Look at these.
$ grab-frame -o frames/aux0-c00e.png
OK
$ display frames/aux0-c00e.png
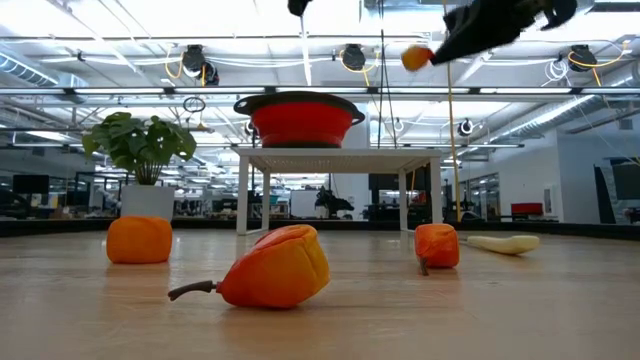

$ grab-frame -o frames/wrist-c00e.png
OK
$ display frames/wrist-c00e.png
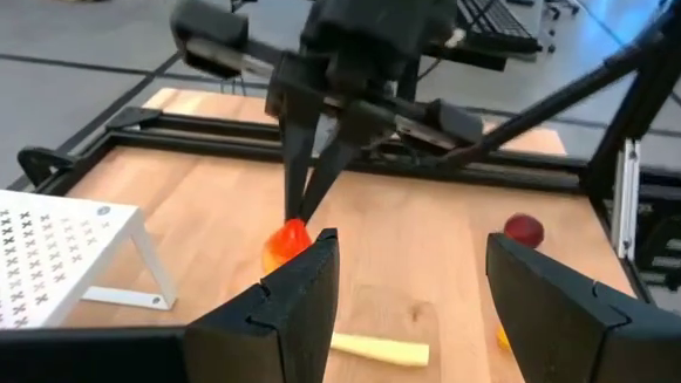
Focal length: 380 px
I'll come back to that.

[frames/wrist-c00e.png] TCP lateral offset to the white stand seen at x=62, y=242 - Left by 0.239 meters.
